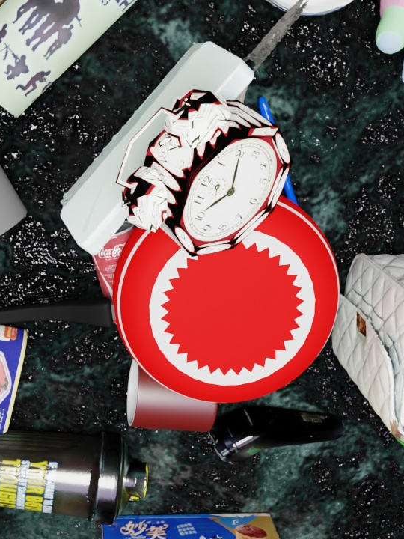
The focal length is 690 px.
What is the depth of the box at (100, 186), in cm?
59.8
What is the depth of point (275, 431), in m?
0.735
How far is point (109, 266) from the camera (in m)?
0.653
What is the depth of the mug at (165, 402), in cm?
72.8
